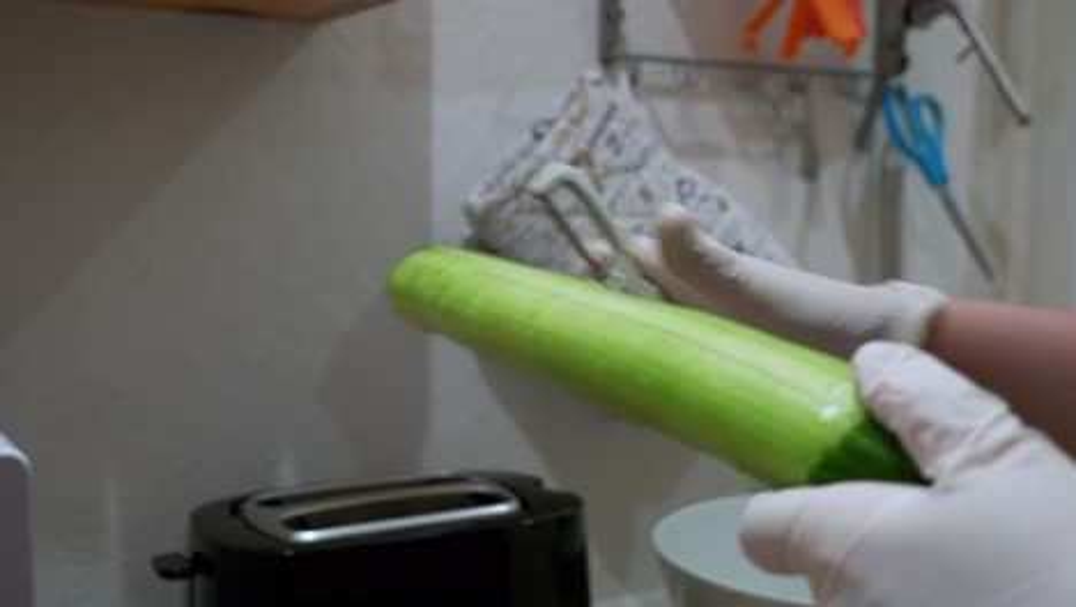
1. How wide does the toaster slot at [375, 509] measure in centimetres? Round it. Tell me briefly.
Maybe 3 cm.
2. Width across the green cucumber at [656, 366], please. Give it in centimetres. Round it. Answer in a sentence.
That'd be about 6 cm.
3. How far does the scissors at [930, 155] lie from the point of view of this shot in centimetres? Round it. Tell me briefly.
Estimated at 129 cm.
